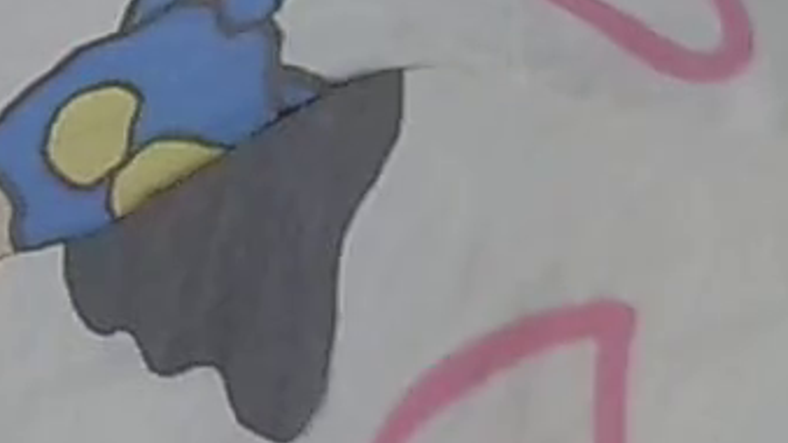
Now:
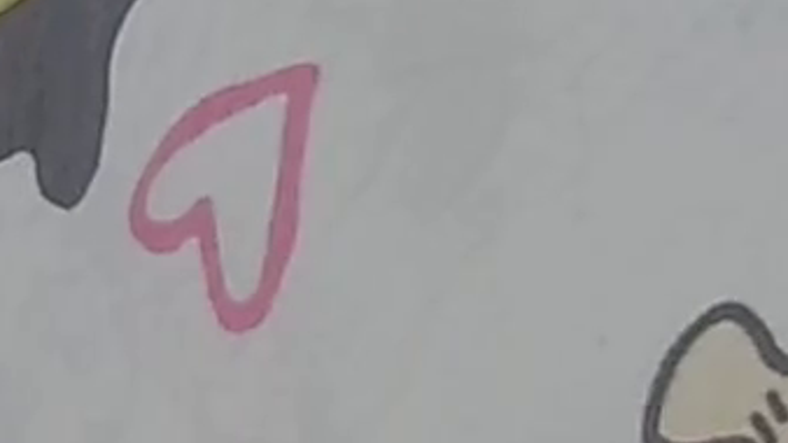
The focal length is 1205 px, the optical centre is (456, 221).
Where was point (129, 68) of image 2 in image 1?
[366, 279]
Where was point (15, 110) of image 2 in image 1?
[191, 315]
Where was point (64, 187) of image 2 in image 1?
[272, 419]
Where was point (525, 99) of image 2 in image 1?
out of view
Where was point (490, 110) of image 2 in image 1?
out of view
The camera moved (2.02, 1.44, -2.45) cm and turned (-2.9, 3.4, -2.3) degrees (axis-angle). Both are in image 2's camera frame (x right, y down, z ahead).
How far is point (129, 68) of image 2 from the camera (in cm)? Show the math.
Match in image 1: (366, 279)
Lens distortion: small
Corrected for the turn = (366, 279) rotated by (2.9, -3.4, 2.3) degrees = (293, 213)
Parallax in x = 293 − 129 = 164 px
Pixels from centre = 293 − 456 = -163 px
Depth = (focal length × move right − pixels from centre × move ahead) / parallax = (1205 × 2.02 − (-163) × (-2.45)) / 164 = (2434.1 − 399.35) / 164 = 2034.75 / 164 = 12.4 cm
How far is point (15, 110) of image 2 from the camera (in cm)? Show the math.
Match in image 1: (191, 315)
Lens distortion: too large to triangulate
Depth by eye ≈ 12.4 cm
